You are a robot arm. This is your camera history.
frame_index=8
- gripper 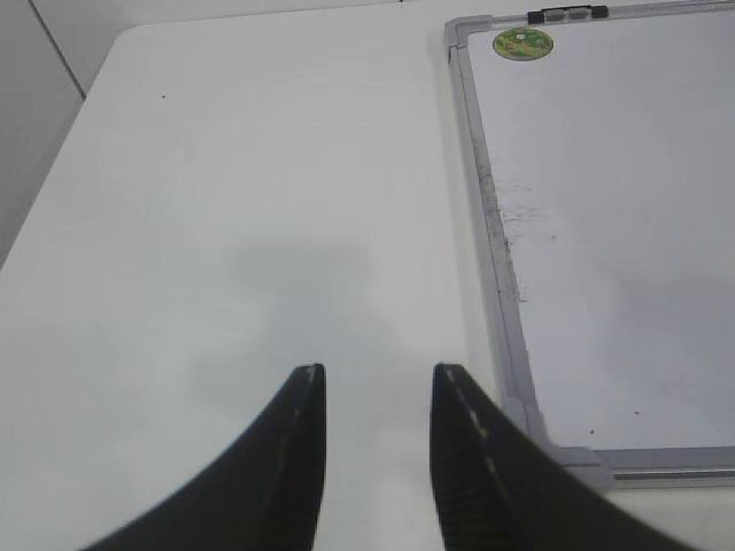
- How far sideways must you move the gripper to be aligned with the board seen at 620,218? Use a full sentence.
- Relative to the jaws, the side-to-side position of the board seen at 620,218 is 6.9 inches to the right.
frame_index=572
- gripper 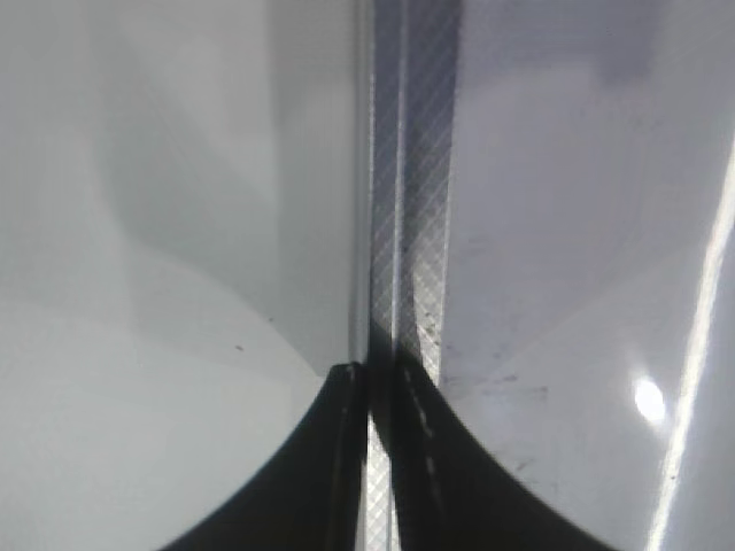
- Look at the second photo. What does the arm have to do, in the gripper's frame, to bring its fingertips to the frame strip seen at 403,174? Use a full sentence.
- Seen from the gripper's frame, the fingertips reach the frame strip seen at 403,174 by moving 0.2 inches to the right, 2.0 inches up and 0.4 inches forward.
